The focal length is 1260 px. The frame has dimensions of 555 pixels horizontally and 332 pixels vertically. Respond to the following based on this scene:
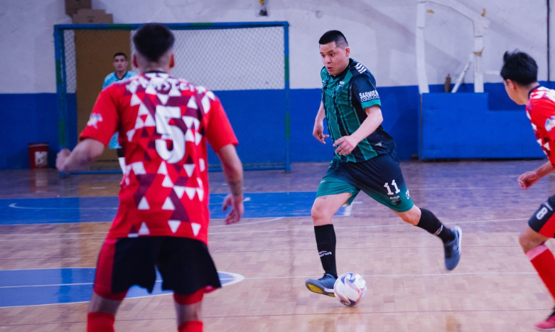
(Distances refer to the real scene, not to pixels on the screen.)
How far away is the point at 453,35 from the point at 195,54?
244 inches

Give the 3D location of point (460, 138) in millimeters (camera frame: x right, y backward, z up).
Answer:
(4185, -28866, 635)

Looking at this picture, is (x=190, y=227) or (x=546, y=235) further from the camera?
(x=546, y=235)

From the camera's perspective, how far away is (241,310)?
9315 millimetres

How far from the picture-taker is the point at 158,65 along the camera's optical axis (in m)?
5.80

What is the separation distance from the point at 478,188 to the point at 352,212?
436 centimetres

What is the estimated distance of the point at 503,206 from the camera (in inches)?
693

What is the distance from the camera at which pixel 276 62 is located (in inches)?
1198

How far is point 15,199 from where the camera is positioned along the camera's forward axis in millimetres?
21314

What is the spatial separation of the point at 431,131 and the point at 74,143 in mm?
8486

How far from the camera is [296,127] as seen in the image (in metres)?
30.7

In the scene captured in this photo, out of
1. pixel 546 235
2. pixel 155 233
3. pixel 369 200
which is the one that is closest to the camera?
pixel 155 233

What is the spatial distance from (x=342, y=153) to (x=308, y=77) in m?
21.8

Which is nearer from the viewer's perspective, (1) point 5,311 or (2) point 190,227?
(2) point 190,227

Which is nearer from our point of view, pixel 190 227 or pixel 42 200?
pixel 190 227

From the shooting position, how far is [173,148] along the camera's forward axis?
5593mm

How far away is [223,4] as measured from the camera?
30293mm

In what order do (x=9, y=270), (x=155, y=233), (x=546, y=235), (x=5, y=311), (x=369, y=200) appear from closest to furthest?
(x=155, y=233), (x=546, y=235), (x=5, y=311), (x=9, y=270), (x=369, y=200)

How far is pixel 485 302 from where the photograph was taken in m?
9.37

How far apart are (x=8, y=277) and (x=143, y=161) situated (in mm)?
6342

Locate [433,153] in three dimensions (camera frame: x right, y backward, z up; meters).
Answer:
(3.58, -28.99, 0.29)

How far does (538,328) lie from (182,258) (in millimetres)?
3297

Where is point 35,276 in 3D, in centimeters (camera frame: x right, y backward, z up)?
(-222, -1152, -101)
